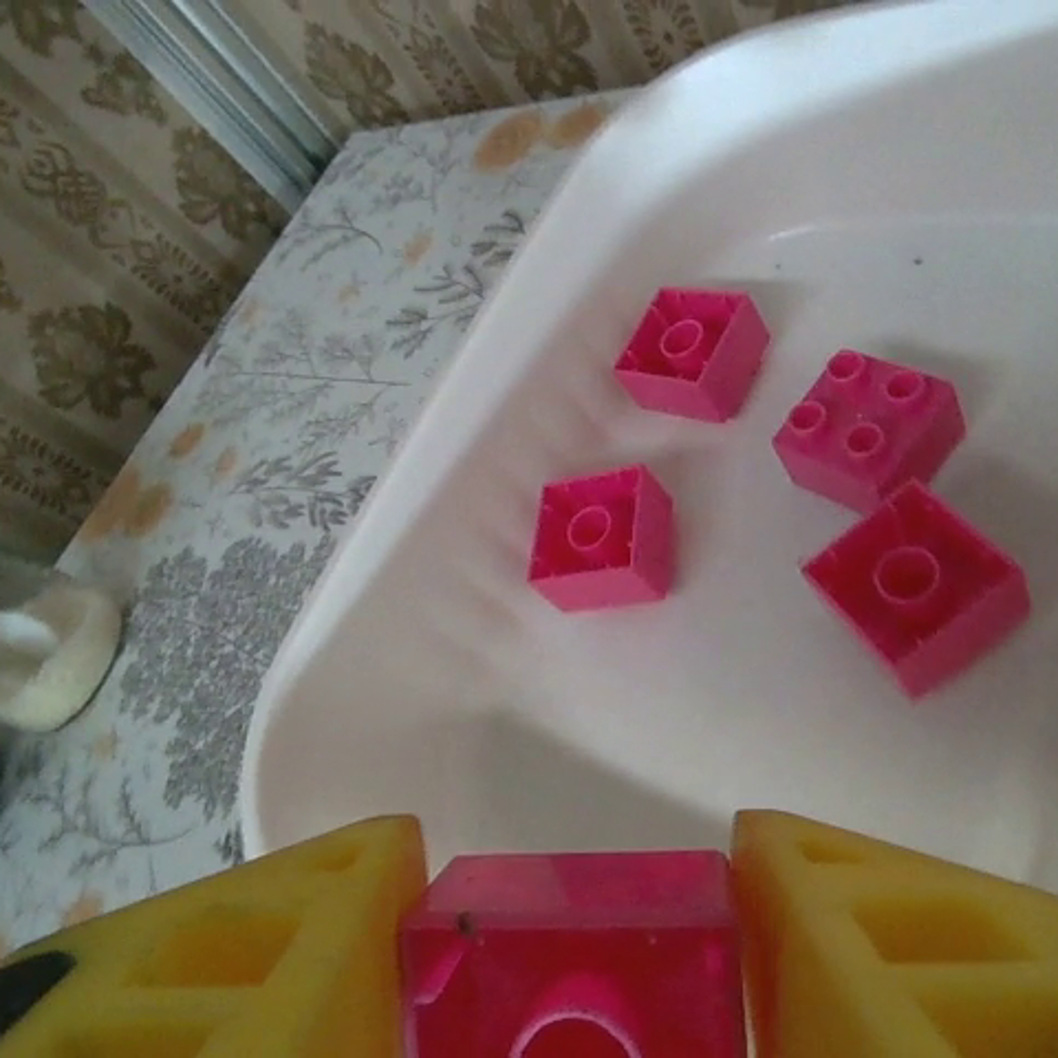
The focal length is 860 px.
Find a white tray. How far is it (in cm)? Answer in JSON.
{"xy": [1006, 197], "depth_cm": 22.4}
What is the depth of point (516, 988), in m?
0.078
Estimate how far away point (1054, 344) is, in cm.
20.7
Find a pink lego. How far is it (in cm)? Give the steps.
Position in the image: (931, 596)
Edge pixels: (865, 518), (984, 653)
Apparent size = √((984 − 865)² + (653 − 518)²) = 180 px
Actual size ≈ 3.7 cm
Distance from the camera = focal length × actual size / apparent size = 860 × 3.7 / 180 = 17.7 cm
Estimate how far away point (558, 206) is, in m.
0.234
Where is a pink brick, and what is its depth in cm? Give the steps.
Position in the image: (878, 424)
Edge pixels: (824, 494), (917, 371)
Apparent size = √((917 − 824)² + (494 − 371)²) = 154 px
Actual size ≈ 3.6 cm
Distance from the camera = focal length × actual size / apparent size = 860 × 3.6 / 154 = 20.1 cm
